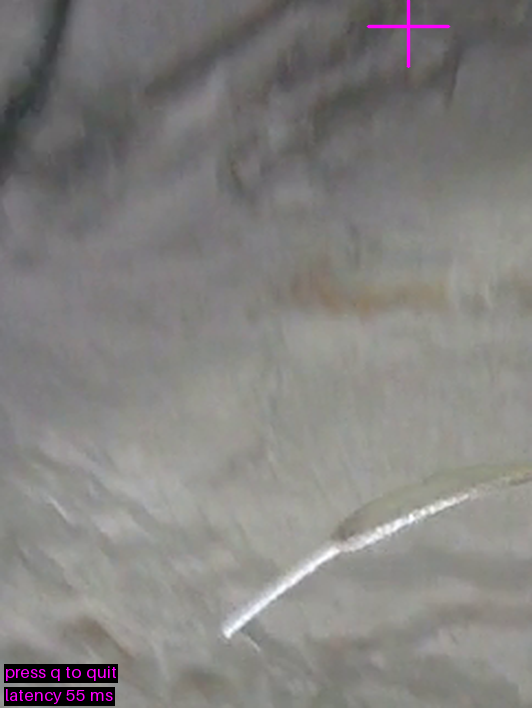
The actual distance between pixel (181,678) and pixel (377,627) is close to 3.8 inches.
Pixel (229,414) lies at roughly 13.9 inches from the camera.
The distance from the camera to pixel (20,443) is 16.4 inches.
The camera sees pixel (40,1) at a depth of 17.1 inches.
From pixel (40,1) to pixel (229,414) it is 8.9 inches.
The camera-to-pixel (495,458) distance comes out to 11.5 inches.
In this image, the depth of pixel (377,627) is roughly 12.1 inches.
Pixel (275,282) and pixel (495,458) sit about 4.4 inches from each other.
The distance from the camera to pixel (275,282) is 13.6 inches.
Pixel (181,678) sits 13.9 inches from the camera.
